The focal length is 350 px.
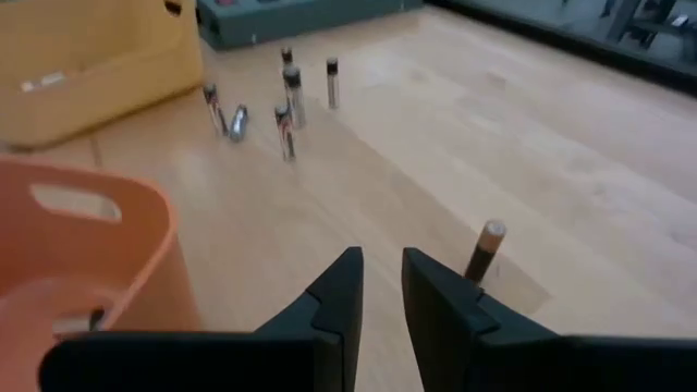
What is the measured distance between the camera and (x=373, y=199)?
243mm

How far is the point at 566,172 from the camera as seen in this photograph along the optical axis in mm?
261

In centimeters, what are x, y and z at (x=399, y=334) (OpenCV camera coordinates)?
(2.4, 6.7, 17.4)

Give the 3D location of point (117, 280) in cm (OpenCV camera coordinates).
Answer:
(-12.5, 4.4, 18.8)

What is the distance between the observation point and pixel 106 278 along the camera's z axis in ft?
0.620

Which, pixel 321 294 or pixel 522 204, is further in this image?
pixel 522 204

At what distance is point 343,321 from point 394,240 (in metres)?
0.157

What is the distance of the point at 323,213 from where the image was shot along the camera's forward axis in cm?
23.4

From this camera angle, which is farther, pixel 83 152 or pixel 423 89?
pixel 423 89

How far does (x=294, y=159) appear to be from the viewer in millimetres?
277

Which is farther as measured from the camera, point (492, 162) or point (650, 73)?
point (650, 73)

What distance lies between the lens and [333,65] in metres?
0.308

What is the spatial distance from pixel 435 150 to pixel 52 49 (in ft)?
1.282

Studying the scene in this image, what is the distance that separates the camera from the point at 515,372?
0.153ft

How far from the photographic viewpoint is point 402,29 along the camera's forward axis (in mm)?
486

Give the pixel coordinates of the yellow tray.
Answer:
[99, 65]

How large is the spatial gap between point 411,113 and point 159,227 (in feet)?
0.799

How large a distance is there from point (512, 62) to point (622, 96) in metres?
0.115
